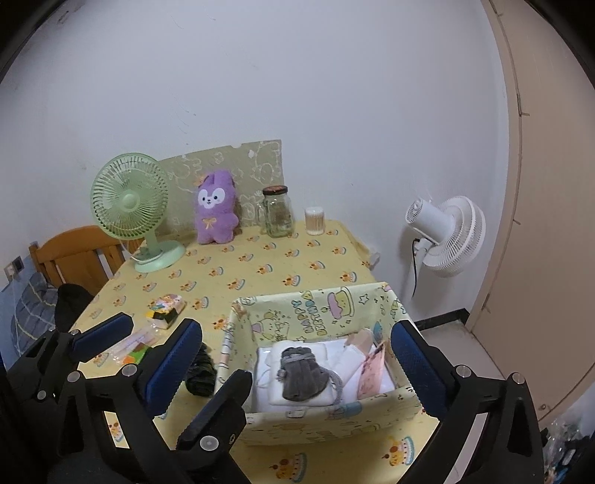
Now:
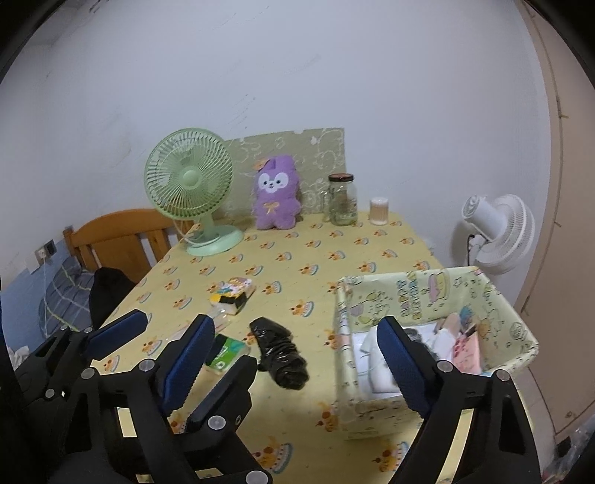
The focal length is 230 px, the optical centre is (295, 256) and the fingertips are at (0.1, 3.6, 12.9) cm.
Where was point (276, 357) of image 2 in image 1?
[189, 369]
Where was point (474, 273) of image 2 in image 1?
[383, 289]
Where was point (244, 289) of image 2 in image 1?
[174, 306]
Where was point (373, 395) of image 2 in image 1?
[270, 407]
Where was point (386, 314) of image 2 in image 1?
[288, 331]
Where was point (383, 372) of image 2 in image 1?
[277, 385]
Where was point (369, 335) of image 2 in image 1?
[272, 351]
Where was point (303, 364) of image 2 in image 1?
[212, 375]
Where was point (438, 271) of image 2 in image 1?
[338, 290]
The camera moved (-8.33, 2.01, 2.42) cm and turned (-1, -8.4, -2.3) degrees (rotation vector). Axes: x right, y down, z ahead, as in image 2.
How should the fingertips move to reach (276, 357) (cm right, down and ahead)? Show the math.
Match in image 1: (189, 369)
Lens distortion: too large to triangulate
Depth: about 24.4 cm
Right of the camera: about -2.2 cm
Down from the camera: about 11.6 cm
Offset = (right, down, depth) - fingertips = (-2.2, 11.6, 24.4) - (0.1, 3.6, 12.9) = (-2.3, 8.0, 11.5) cm
Would the fingertips close on that exact spot? no
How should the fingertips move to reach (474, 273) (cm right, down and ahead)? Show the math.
Match in image 1: (383, 289)
Lens distortion: too large to triangulate
Depth: about 22.8 cm
Right of the camera: about 22.9 cm
Down from the camera: about 2.2 cm
Offset = (right, down, depth) - fingertips = (22.9, 2.2, 22.8) - (0.1, 3.6, 12.9) = (22.8, -1.4, 9.9) cm
Would the fingertips close on that exact spot? no
